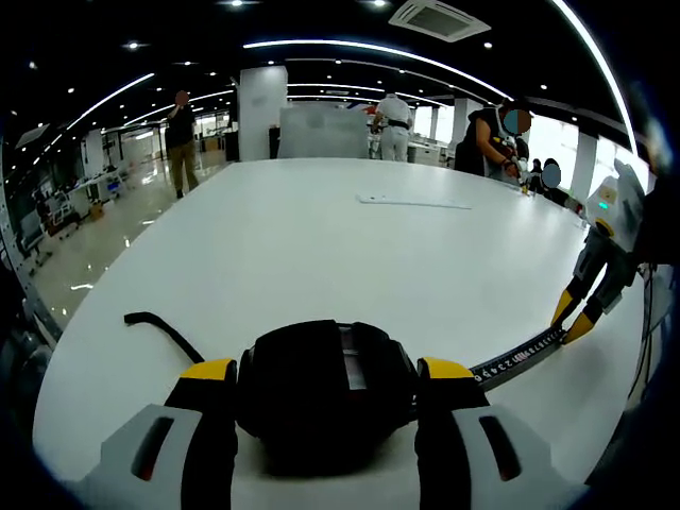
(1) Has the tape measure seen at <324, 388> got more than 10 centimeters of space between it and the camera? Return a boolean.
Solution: false
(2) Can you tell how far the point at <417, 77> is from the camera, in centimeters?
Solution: 388.7 centimeters from the camera.
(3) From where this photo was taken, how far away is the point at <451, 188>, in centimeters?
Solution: Somewhere near 67.9 centimeters.
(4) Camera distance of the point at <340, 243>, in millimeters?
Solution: 317 millimeters or so.
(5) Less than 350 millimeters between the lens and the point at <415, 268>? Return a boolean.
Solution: true
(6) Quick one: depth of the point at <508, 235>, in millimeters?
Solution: Depth: 398 millimeters.
